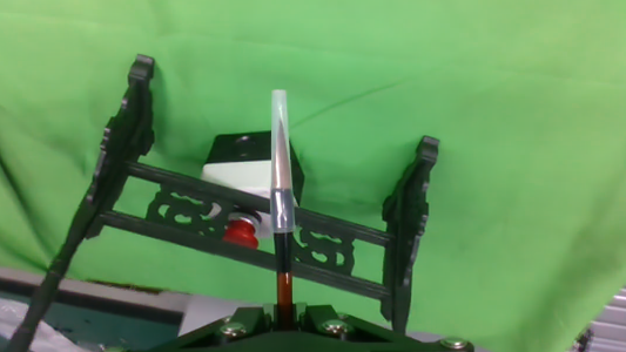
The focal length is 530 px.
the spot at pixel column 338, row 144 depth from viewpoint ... 47 centimeters
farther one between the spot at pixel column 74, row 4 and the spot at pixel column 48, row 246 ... the spot at pixel column 48, row 246
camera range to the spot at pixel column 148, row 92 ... 43 centimeters
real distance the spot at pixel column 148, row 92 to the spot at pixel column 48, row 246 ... 38 centimeters
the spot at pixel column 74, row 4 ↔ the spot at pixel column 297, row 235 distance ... 24 centimeters
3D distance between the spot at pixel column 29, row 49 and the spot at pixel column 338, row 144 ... 27 centimeters
